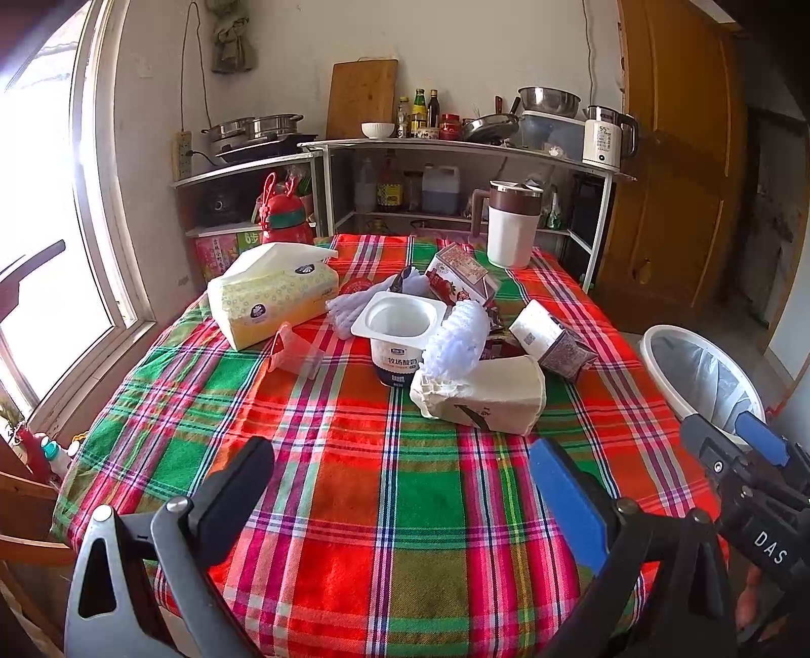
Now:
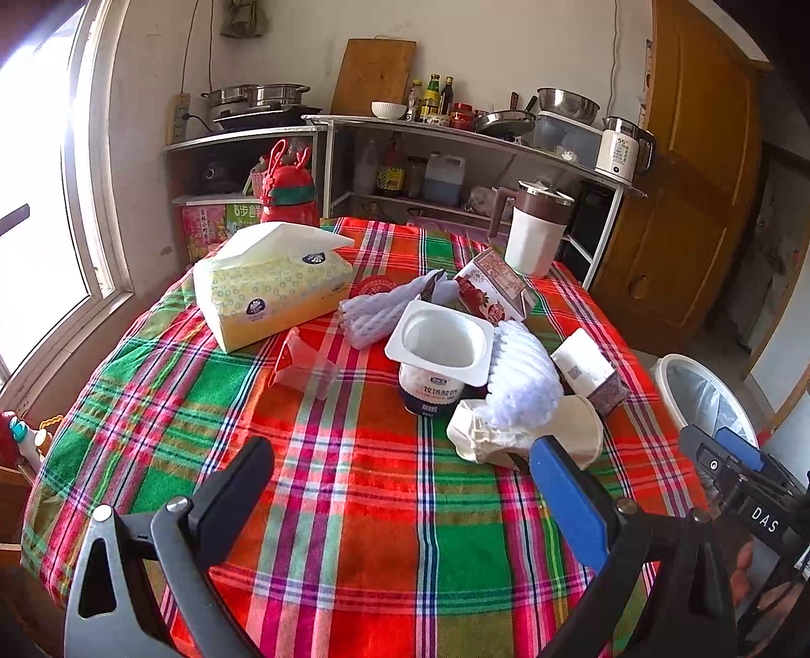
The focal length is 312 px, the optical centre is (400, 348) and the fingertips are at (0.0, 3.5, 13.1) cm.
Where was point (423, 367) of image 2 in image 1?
[382, 339]
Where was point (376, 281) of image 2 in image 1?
[356, 282]
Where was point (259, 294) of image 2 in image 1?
[260, 300]
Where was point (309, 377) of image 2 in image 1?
[302, 363]
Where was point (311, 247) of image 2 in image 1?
[302, 261]
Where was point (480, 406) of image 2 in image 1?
[423, 364]
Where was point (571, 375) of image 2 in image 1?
[526, 341]
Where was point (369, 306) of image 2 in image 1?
[350, 303]
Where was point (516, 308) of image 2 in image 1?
[478, 292]
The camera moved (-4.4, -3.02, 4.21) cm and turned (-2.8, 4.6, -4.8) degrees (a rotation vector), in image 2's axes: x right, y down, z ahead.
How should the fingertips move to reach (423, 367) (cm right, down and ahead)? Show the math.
Same point in image 1: (382, 339)
Lens distortion: small
Without the rotation = (382, 339) rotated by (2.8, -4.6, 4.8) degrees = (358, 321)
Disparity in x = 358 - 423 = -65 px
Pixels from centre = 358 - 400 = -42 px
Depth = (focal length × move right - pixels from centre × move ahead) / disparity = (312 × (-4.4) - (-42) × 4.21) / (-65) = (-1372.8 - (-176.82)) / (-65) = -1195.98 / (-65) = 18.4 cm
Right of the camera = (x - centre x) × depth / focal length = (423 - 400) × 18.4 / 312 = 1.4 cm
Down from the camera = (y - centre y) × depth / focal length = (367 - 348) × 18.4 / 312 = 1.1 cm
Offset = (right, down, depth) - fingertips = (1.4, 1.1, 18.4) - (0.0, 3.5, 13.1) = (1.4, -2.4, 5.3) cm
Between the fingers? no
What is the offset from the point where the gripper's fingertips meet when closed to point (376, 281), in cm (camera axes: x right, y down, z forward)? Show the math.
Same point in image 1: (356, 282)
Lens distortion: small
Without the rotation = (356, 282) rotated by (2.8, -4.6, 4.8) degrees = (336, 260)
Disparity in x = 336 - 376 = -40 px
Pixels from centre = 336 - 400 = -64 px
Depth = (focal length × move right - pixels from centre × move ahead) / disparity = (312 × (-4.4) - (-64) × 4.21) / (-40) = (-1372.8 - (-269.44)) / (-40) = -1103.36 / (-40) = 27.6 cm
Right of the camera = (x - centre x) × depth / focal length = (376 - 400) × 27.6 / 312 = -2.1 cm
Down from the camera = (y - centre y) × depth / focal length = (281 - 348) × 27.6 / 312 = -5.9 cm
Offset = (right, down, depth) - fingertips = (-2.1, -5.9, 27.6) - (0.0, 3.5, 13.1) = (-2.1, -9.4, 14.5) cm
Between the fingers? no
